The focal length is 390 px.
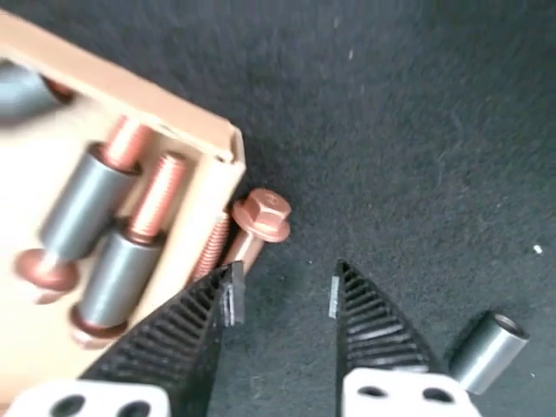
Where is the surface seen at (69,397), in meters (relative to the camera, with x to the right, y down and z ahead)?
(-0.034, 0.033, 0.068)

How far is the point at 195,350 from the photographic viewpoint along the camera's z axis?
8.6 cm

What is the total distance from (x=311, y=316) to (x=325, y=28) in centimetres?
14.7

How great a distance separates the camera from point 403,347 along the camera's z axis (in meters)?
0.09

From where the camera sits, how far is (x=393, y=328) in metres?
0.09

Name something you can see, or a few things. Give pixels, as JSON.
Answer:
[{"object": "bare copper bolt", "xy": [248, 228]}, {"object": "cardboard box", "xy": [187, 117]}, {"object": "loose grey sleeve", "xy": [486, 348]}]

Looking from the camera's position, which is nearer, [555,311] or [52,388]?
[52,388]

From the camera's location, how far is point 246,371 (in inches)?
9.19

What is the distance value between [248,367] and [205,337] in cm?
15.5

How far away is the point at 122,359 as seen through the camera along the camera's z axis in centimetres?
8.1

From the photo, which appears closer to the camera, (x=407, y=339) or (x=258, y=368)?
(x=407, y=339)

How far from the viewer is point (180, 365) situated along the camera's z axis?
0.266 feet

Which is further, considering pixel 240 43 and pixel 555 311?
pixel 555 311

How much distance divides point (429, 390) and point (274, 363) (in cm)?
17.2

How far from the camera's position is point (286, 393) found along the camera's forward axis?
245 mm

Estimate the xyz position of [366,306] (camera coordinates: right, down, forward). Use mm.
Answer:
(25, 27, 102)

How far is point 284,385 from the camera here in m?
0.24

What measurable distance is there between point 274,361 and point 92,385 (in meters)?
0.18
